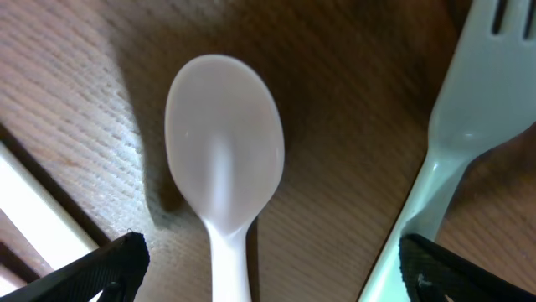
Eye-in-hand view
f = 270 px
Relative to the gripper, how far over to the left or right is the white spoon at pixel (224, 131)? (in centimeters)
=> 1.3 cm left
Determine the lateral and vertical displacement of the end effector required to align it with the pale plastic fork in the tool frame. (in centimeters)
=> 5.6 cm right, 5.2 cm up
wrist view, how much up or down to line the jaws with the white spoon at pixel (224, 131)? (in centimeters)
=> 4.2 cm up
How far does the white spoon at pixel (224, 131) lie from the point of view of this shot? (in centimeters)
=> around 8.2 cm
